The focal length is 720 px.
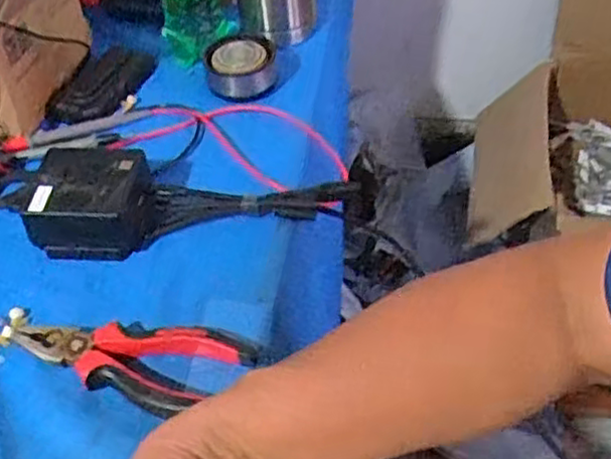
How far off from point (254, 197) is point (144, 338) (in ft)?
0.482

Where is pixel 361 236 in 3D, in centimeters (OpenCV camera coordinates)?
(8.6, 1.0, 109.8)

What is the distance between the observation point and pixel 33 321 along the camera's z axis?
495mm

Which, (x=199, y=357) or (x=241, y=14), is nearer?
(x=199, y=357)

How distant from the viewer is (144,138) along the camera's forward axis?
62.4 centimetres

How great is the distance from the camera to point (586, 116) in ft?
3.445

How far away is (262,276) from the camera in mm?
513

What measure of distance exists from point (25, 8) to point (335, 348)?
16.47 inches

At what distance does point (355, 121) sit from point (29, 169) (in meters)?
0.499

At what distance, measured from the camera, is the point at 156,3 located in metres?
0.707

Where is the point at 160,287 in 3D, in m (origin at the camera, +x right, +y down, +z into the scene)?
(-0.101, 0.040, 0.502)

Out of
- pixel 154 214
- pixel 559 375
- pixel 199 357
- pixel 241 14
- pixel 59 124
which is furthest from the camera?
pixel 241 14

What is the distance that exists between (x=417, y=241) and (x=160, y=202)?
656 millimetres

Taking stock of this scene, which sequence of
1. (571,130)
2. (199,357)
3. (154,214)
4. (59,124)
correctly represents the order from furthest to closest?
(571,130) → (59,124) → (154,214) → (199,357)

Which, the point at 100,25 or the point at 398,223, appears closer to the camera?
the point at 100,25

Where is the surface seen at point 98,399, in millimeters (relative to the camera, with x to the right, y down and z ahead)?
(-126, 103, 436)

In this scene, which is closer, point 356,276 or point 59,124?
point 59,124

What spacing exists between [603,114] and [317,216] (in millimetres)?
671

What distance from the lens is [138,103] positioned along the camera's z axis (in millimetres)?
653

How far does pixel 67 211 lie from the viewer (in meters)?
0.512

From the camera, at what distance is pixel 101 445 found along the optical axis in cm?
41.9

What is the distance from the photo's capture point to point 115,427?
0.425 metres

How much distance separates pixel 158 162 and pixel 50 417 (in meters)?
0.238
